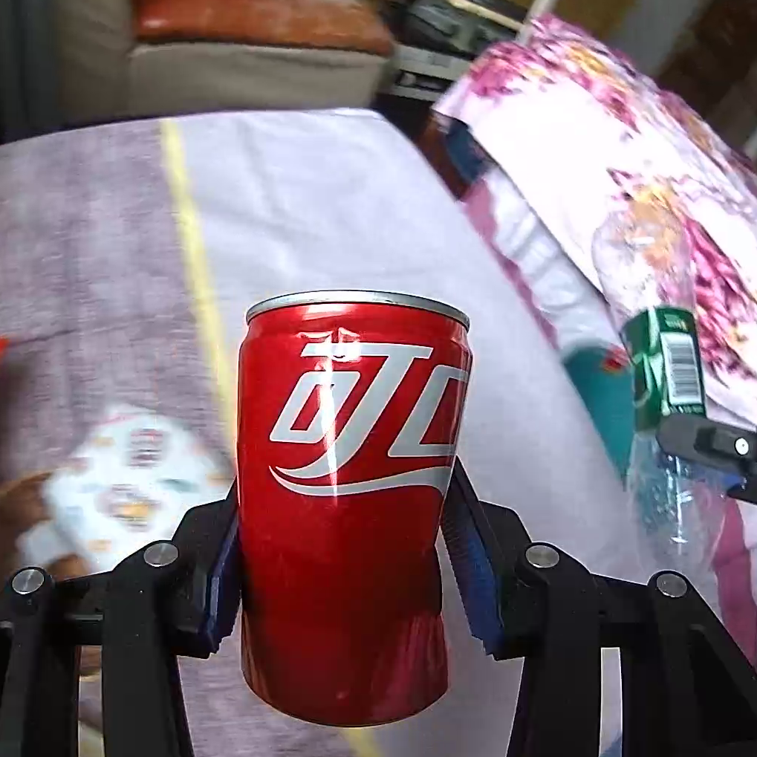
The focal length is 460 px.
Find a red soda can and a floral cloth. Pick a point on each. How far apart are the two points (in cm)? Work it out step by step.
Red soda can: pixel (351, 469), depth ≈ 7.8 cm
Floral cloth: pixel (659, 171), depth ≈ 53.8 cm
Gap in the image plane ≈ 56.5 cm
Depth gap = 53.8 - 7.8 = 46.0 cm
Distance = sqrt(gap in the image plane^2 + depth gap^2) = sqrt(56.5^2 + 46.0^2) = 72.9 cm
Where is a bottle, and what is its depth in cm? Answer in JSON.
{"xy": [663, 394], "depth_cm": 16.3}
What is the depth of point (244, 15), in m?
0.79
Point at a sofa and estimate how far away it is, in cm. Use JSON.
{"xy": [250, 38], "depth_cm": 81.3}
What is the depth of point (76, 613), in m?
0.06
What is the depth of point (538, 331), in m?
0.36
